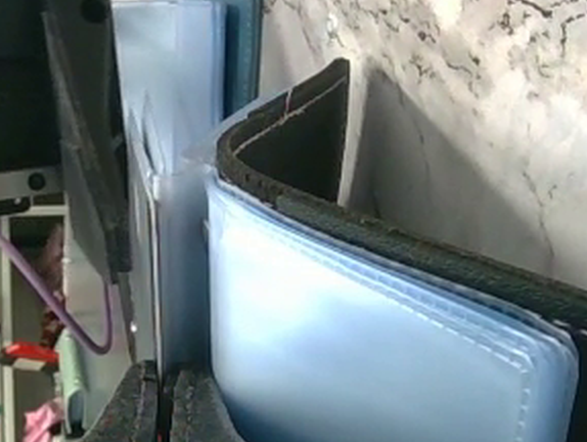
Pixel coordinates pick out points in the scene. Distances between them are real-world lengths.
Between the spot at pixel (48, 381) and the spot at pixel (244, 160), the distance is 260.4 centimetres.
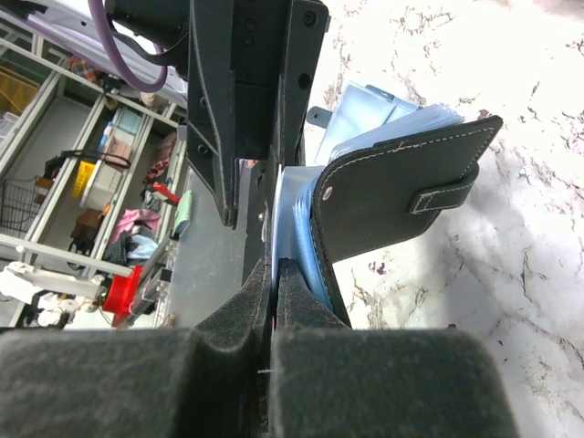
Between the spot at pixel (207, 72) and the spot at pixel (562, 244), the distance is 20.3 centimetres.
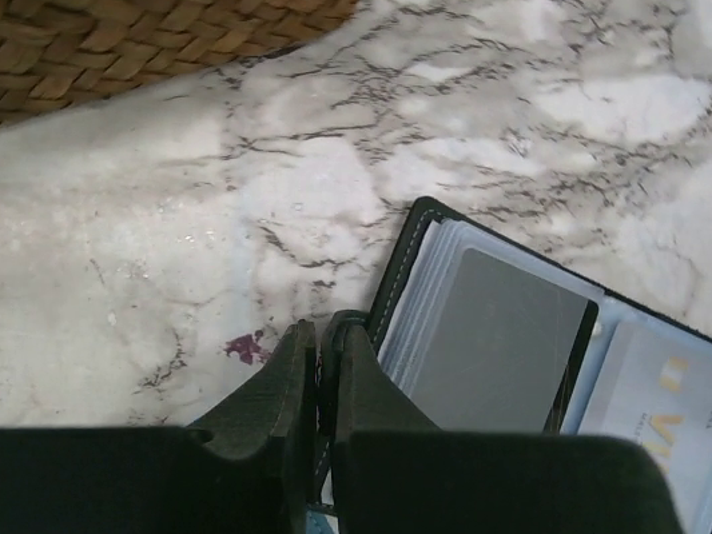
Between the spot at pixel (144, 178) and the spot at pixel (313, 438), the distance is 9.6 centimetres.
